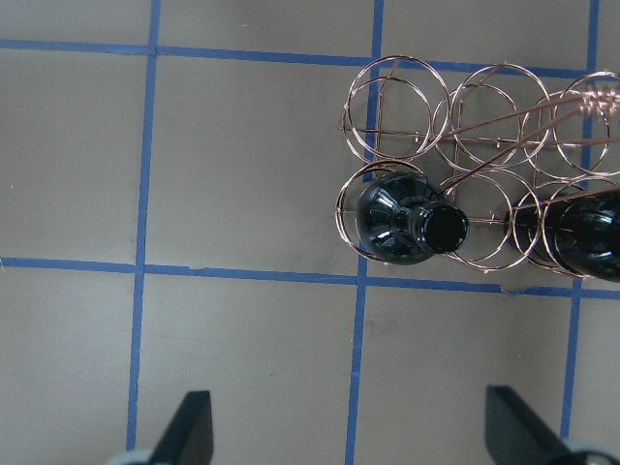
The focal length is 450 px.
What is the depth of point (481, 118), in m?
0.48
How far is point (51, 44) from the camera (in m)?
0.48
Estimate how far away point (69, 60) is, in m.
0.48
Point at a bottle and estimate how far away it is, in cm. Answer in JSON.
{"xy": [408, 223], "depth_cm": 27.9}
